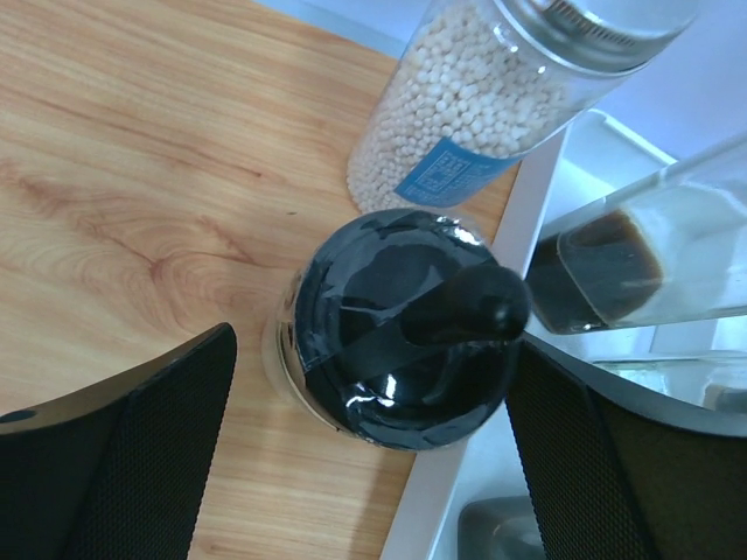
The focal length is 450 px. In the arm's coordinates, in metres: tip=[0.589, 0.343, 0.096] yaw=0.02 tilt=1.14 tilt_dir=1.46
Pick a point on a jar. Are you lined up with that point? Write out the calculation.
Jar: at (494, 75)
Where the gripper would land if lowered straight down: (365, 339)
Gap right in the picture ≈ 0.021 m
Gap up in the picture ≈ 0.067 m
Picture right, in the arm's axes = (cos(yaw), sin(yaw)) = (cos(0.02), sin(0.02)) = (1.000, 0.020)
Picture up, in the arm's axes = (-sin(yaw), cos(yaw)) = (-0.020, 1.000)
Move = gap right · picture right + gap up · picture up = 0.021 · (1.000, 0.020) + 0.067 · (-0.020, 1.000) = (0.020, 0.067) m
New position = tip + move = (0.589, 0.343) + (0.020, 0.067) = (0.609, 0.410) m
Distance to move = √(0.020² + 0.067²) = 0.070 m
Lined up (within 0.02 m)? 0.070 ≥ 0.02, so no
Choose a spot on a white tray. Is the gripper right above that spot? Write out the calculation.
White tray: at (598, 156)
Where the gripper would land if lowered straight down: (365, 339)
Gap right in the picture ≈ 0.153 m
Gap up in the picture ≈ 0.117 m
Picture right, in the arm's axes = (cos(yaw), sin(yaw)) = (cos(0.02), sin(0.02)) = (1.000, 0.020)
Picture up, in the arm's axes = (-sin(yaw), cos(yaw)) = (-0.020, 1.000)
Move = gap right · picture right + gap up · picture up = 0.153 · (1.000, 0.020) + 0.117 · (-0.020, 1.000) = (0.151, 0.120) m
New position = tip + move = (0.589, 0.343) + (0.151, 0.120) = (0.740, 0.463) m
Distance to move = √(0.151² + 0.120²) = 0.193 m
Lined up (within 0.02 m)? 0.193 ≥ 0.02, so no
